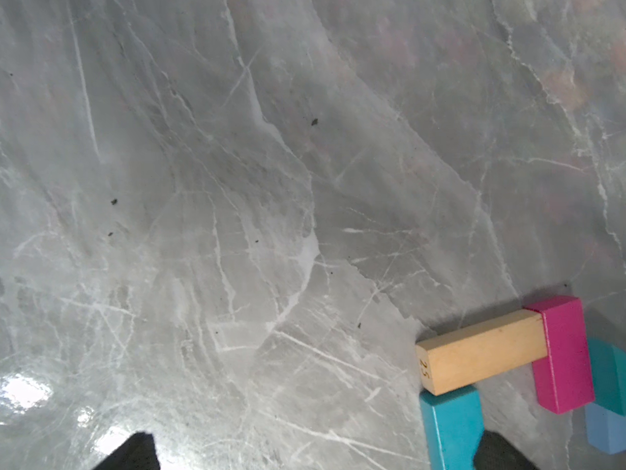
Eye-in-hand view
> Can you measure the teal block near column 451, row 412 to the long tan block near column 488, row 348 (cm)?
Around 3.9 cm, point to point.
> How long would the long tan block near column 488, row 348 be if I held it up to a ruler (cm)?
Maybe 7.8 cm.
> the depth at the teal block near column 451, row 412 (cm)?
Around 18.7 cm.
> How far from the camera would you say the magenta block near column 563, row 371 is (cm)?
It's 20.2 cm away.
